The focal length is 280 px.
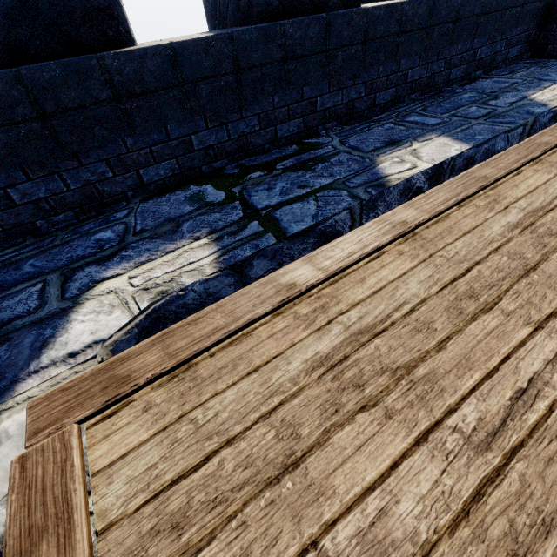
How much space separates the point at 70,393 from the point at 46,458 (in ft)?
0.79

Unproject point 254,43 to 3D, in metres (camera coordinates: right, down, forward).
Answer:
(-0.21, -2.06, 2.45)

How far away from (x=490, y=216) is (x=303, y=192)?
130 cm

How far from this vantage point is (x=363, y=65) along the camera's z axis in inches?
124

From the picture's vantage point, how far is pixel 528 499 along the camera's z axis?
0.81 meters

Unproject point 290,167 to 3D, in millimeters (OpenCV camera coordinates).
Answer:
(113, -1071, 2688)

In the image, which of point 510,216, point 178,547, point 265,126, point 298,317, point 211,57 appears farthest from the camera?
point 265,126

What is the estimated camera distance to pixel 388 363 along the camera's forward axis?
3.79 ft

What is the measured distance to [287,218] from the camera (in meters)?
2.04

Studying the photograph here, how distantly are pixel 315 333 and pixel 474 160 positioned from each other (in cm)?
266

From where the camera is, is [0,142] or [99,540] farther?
[0,142]

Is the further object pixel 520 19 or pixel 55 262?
pixel 520 19

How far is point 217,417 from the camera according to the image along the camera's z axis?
1077 millimetres

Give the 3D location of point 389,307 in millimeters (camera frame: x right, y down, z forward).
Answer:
(541, 142, 1358)

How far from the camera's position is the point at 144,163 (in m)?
2.49

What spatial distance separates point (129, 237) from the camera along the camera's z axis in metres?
2.11

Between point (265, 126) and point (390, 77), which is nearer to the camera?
point (265, 126)

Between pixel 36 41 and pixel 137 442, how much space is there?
2705mm

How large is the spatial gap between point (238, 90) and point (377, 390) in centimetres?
275

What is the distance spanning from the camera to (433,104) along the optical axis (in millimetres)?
3584

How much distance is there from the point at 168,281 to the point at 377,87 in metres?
3.49

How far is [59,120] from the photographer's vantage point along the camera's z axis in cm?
204

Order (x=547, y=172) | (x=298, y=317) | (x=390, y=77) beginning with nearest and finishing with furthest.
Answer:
(x=298, y=317) < (x=547, y=172) < (x=390, y=77)
